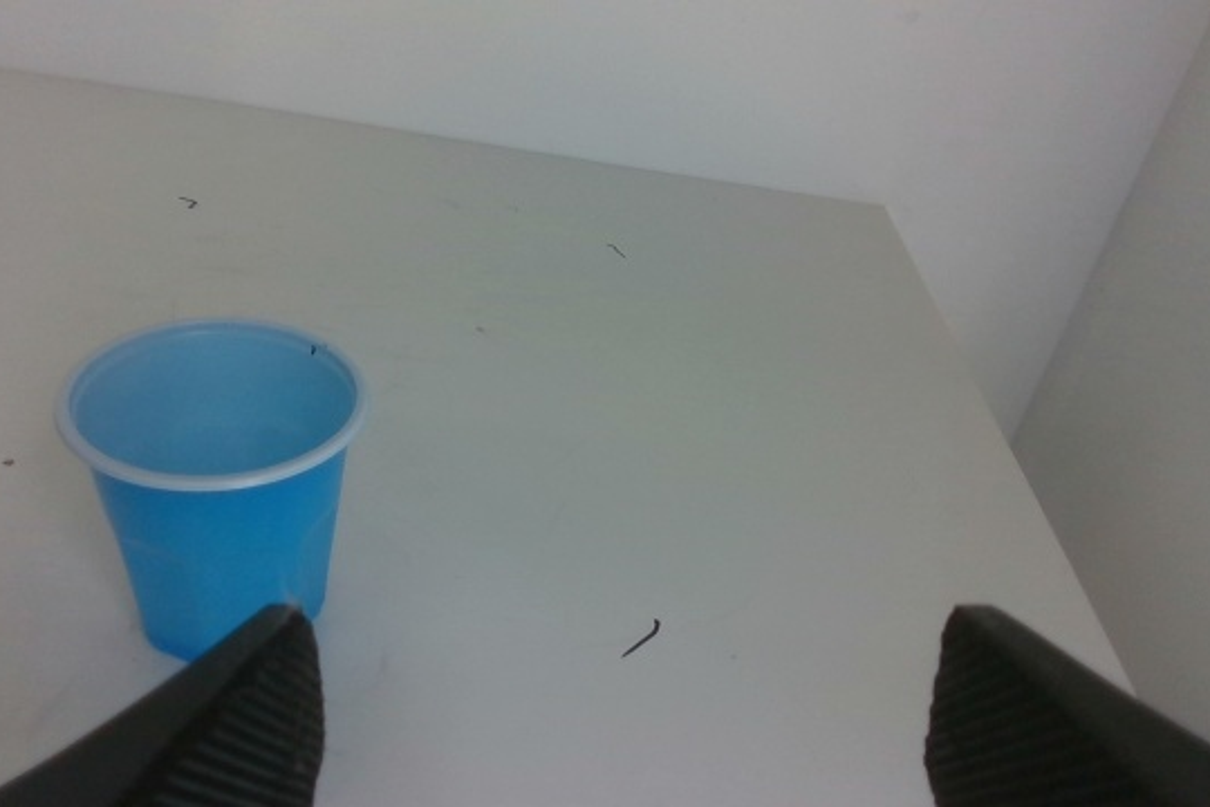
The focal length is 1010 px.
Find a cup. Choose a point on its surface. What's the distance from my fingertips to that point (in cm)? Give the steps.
Where the fingertips would meet: at (637, 671), depth ≈ 11.9 cm
Cup: at (209, 413), depth ≈ 29.4 cm
Ahead = object depth - fingertip depth = 29.4 - 11.9 = 17.5 cm
Right of the fingertips ≈ -11.4 cm
Down from the fingertips ≈ -2.8 cm
Straight-line distance = sqrt(ahead^2 + right^2 + down^2) = sqrt(17.5^2 + (-11.4)^2 + (-2.8)^2) = 21.1 cm
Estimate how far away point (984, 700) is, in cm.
10.4
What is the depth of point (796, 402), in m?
0.432
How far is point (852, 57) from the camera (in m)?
0.585
